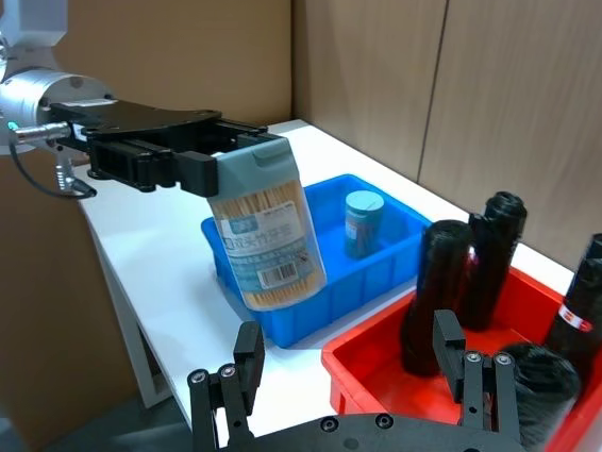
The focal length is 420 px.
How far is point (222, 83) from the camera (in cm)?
84.9
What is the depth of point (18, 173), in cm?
66.4
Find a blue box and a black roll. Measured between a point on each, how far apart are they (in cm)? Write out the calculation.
Blue box: pixel (355, 281), depth ≈ 45.6 cm
Black roll: pixel (445, 244), depth ≈ 33.7 cm
Gap in the image plane ≈ 8.6 cm
Depth gap = 45.6 - 33.7 = 11.9 cm
Straight-line distance = √(gap in the image plane² + depth gap²) = √(8.6² + 11.9²) = 14.7 cm
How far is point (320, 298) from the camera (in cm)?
42.7
